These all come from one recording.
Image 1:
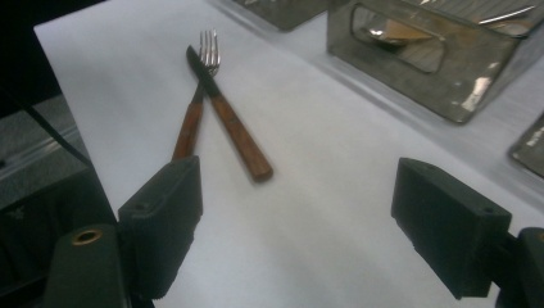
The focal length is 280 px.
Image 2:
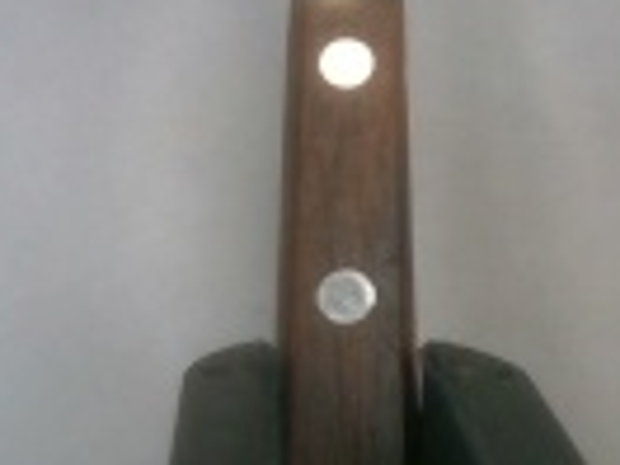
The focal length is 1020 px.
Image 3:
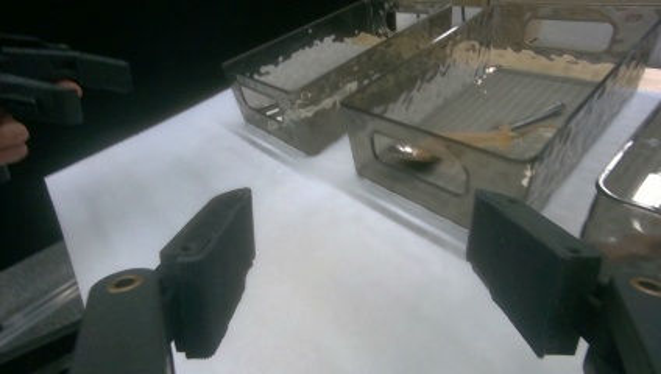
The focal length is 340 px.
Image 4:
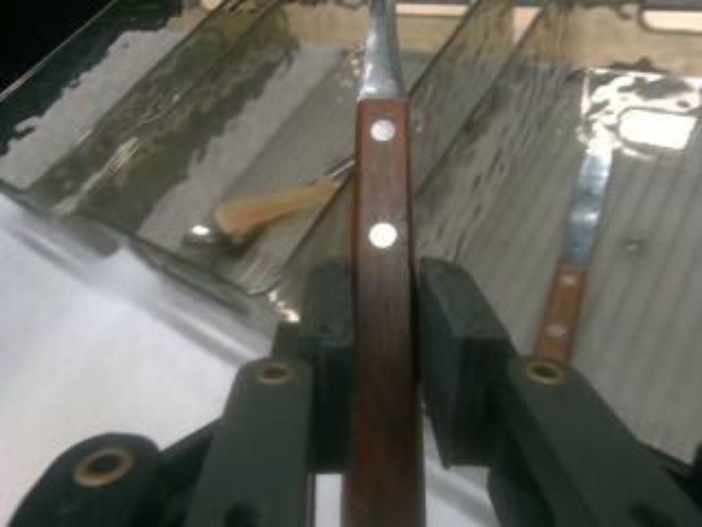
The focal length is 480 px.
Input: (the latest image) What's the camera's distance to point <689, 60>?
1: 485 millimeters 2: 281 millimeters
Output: 2
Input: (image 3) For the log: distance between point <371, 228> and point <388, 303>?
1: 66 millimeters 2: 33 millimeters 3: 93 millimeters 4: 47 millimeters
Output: 1
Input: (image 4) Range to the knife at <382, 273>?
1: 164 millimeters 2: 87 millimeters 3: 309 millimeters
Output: 2
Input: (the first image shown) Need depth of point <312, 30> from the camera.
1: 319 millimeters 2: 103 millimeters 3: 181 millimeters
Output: 1
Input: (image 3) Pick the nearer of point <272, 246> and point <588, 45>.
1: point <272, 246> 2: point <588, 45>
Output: 1
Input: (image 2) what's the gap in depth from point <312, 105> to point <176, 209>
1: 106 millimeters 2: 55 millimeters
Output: 2
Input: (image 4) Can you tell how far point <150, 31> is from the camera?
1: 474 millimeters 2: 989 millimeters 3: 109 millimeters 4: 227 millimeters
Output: 1
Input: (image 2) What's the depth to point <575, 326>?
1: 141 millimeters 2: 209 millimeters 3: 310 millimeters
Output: 1
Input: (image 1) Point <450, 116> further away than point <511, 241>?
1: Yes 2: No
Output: 1
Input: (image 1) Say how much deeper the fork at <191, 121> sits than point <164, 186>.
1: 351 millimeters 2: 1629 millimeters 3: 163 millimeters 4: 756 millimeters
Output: 3
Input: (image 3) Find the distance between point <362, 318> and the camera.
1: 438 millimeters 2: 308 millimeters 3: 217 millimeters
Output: 3
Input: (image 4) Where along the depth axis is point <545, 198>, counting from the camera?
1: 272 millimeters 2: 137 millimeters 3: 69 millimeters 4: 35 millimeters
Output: 1
